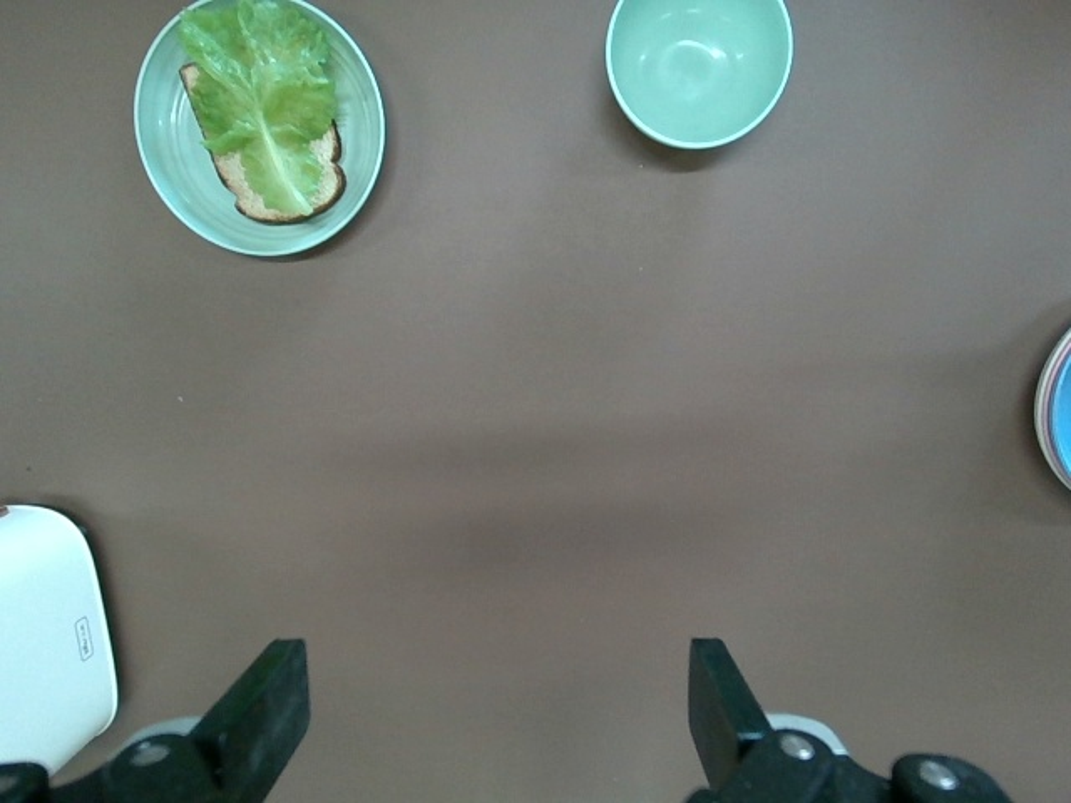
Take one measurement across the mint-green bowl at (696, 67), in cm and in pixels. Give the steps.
True span ≈ 13.1 cm
Opposite edges: (609, 74), (789, 74)
Span in the image = 789 − 609 = 180 px
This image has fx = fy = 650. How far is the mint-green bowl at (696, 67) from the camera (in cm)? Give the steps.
Depth = focal length × true span ÷ span in the image = 650 × 13.1 ÷ 180 = 47.3 cm
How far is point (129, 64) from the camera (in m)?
0.523
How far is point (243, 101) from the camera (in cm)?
49.7
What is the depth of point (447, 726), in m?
0.619
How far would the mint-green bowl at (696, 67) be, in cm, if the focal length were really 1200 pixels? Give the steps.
Depth = focal length × true span ÷ span in the image = 1200 × 13.1 ÷ 180 = 87.3 cm
